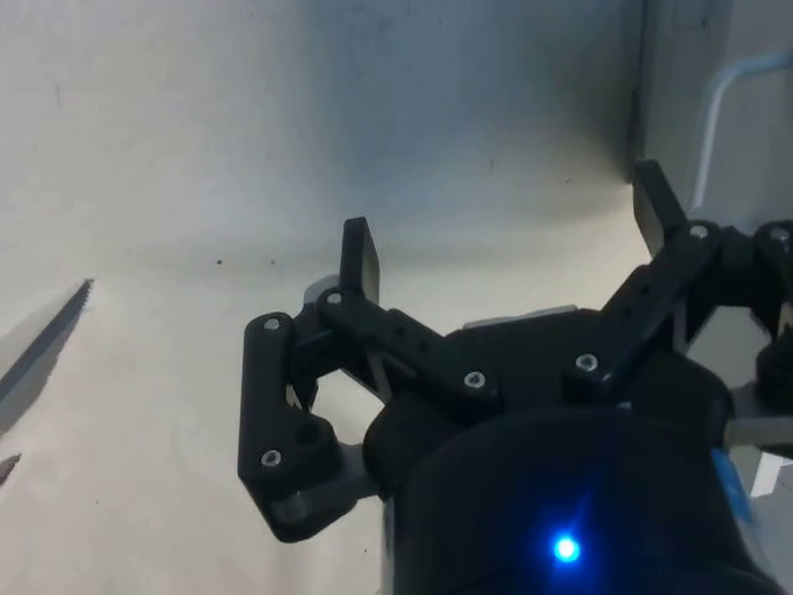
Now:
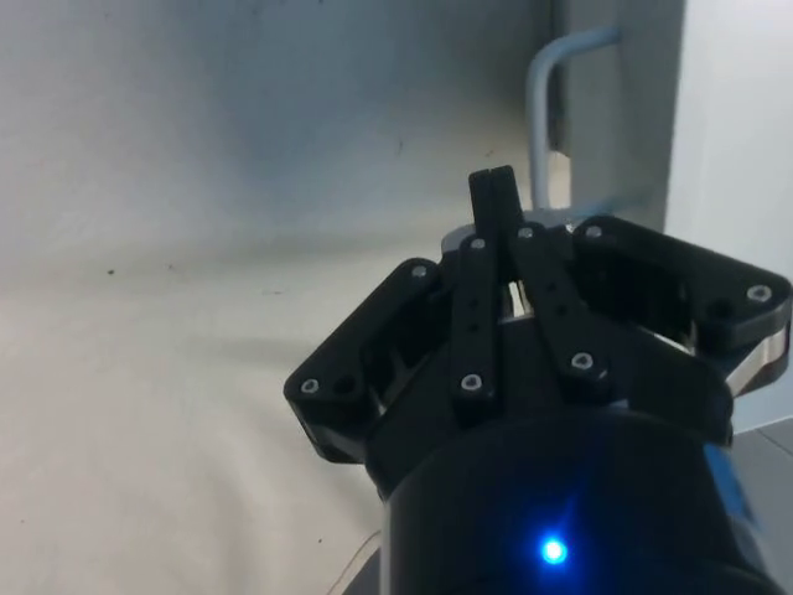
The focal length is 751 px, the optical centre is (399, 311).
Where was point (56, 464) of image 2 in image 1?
[136, 447]
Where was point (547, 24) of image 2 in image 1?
[638, 62]
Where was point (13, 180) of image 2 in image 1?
[144, 164]
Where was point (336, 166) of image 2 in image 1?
[431, 180]
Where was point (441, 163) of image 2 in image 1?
[526, 185]
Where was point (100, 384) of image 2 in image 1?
[189, 372]
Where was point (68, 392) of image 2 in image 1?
[159, 376]
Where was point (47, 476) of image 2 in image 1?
[126, 459]
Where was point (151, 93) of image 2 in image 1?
[280, 93]
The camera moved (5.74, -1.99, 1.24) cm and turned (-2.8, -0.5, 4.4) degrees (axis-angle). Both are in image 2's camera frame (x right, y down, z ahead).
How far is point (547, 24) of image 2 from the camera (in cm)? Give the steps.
Same point in image 1: (638, 62)
Lens distortion: small
Corrected for the turn = (638, 62) rotated by (2.8, 0.5, -4.4) degrees = (628, 1)
Shift in x = 628 - 547 = 81 px
Pixels from centre = 628 - 399 = 229 px
Depth = (focal length * move right - pixels from centre * move ahead) / shift = (751 * 5.74 - 229 * 1.24) / 81 = (4310.74 - 283.96) / 81 = 4026.78 / 81 = 49.7 cm
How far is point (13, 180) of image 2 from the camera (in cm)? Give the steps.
Same point in image 1: (144, 164)
Lens distortion: small
Corrected for the turn = (144, 164) rotated by (2.8, 0.5, -4.4) degrees = (137, 146)
Shift in x = 137 - 13 = 124 px
Pixels from centre = 137 - 399 = -262 px
Depth = (focal length * move right - pixels from centre * move ahead) / shift = (751 * 5.74 - (-262) * 1.24) / 124 = (4310.74 - (-324.88)) / 124 = 4635.62 / 124 = 37.4 cm
